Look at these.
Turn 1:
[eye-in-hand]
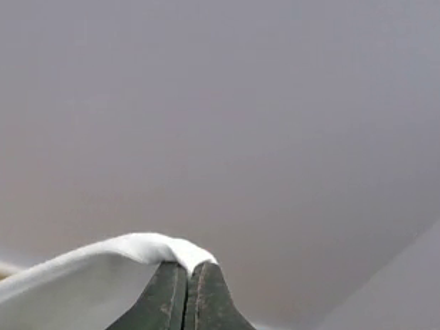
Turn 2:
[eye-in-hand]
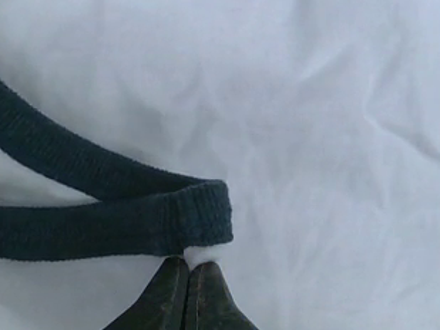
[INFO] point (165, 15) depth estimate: 6.9 inches
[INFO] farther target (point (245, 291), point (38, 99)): Point (245, 291)
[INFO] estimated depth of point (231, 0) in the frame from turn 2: 7.2 inches
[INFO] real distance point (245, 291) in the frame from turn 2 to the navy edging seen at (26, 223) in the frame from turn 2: 3.1 inches
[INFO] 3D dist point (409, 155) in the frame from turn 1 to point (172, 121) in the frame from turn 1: 15.3 inches
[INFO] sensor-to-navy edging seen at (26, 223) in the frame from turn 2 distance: 6.3 inches
